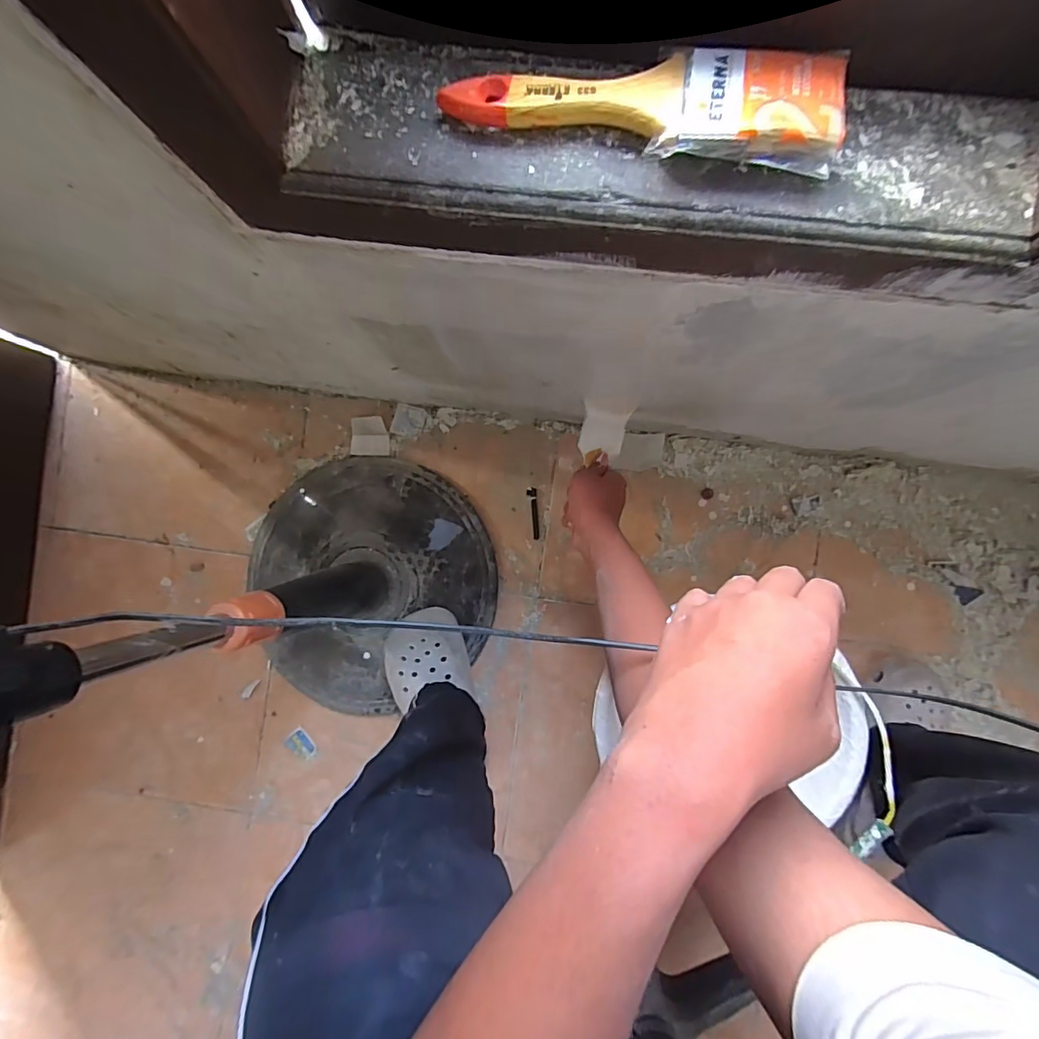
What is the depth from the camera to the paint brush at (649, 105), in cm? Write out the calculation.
Opposite edges: (437, 92), (845, 120)
Physical span across the view ~ 20.0 cm
Span in the image = sqrt((845 - 437)**2 + (120 - 92)**2) = 409 px
Focal length ~ 500 px
Depth = focal length * physical span / span in the image = 500 * 20.0 / 409 = 24.4 cm
